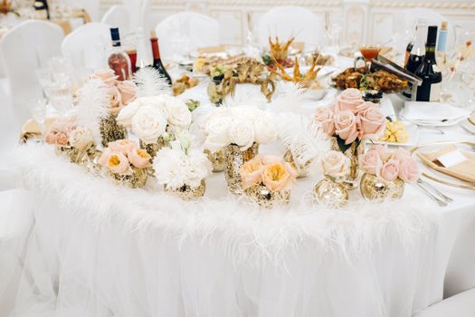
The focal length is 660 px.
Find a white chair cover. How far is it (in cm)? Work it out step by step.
Position in the image: (291, 25)
Edge pixels: (258, 24), (324, 27)
Size in the image = sqrt((324 - 258)^2 + (27 - 24)^2) = 66 px
Real size ≈ 41.0 cm
Depth = focal length * real size / size in the image = 660 * 41.0 / 66 = 410.0 cm
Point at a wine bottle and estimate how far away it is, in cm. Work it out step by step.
Position in the image: (430, 71)
Edge pixels: (428, 100), (432, 25)
Size in the image = sqrt((432 - 428)^2 + (100 - 25)^2) = 75 px
Real size ≈ 29.2 cm
Depth = focal length * real size / size in the image = 660 * 29.2 / 75 = 257.0 cm
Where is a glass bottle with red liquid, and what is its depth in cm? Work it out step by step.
Position in the image: (118, 57)
Edge pixels: (112, 27), (124, 80)
Size in the image = sqrt((124 - 112)^2 + (80 - 27)^2) = 54 px
Real size ≈ 21.8 cm
Depth = focal length * real size / size in the image = 660 * 21.8 / 54 = 266.4 cm
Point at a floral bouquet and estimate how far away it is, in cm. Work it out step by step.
Position in the image: (351, 125)
Edge pixels: (348, 89), (354, 183)
Size in the image = sqrt((354 - 348)^2 + (183 - 89)^2) = 94 px
Real size ≈ 27.4 cm
Depth = focal length * real size / size in the image = 660 * 27.4 / 94 = 192.4 cm
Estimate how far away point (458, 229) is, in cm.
194.2
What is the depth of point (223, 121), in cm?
192.4
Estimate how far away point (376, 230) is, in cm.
183.6
